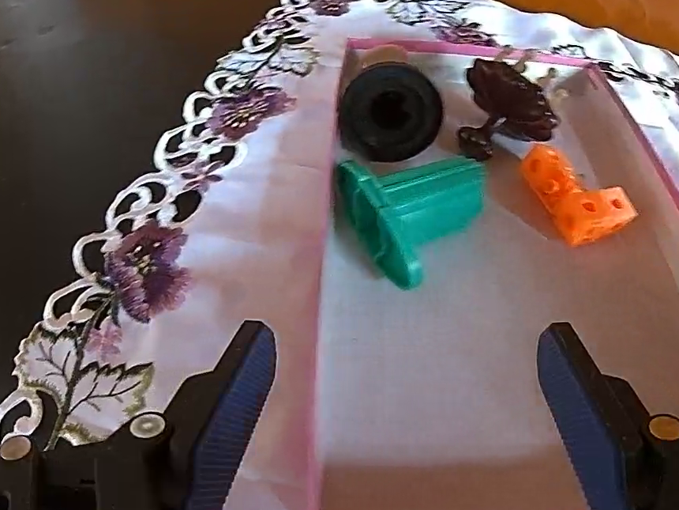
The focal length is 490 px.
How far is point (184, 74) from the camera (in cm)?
34.5
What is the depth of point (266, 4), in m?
0.442
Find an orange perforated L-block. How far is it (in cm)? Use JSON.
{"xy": [575, 197], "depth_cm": 24.3}
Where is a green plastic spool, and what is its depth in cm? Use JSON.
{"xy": [405, 213], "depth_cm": 21.0}
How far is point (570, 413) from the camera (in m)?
0.090
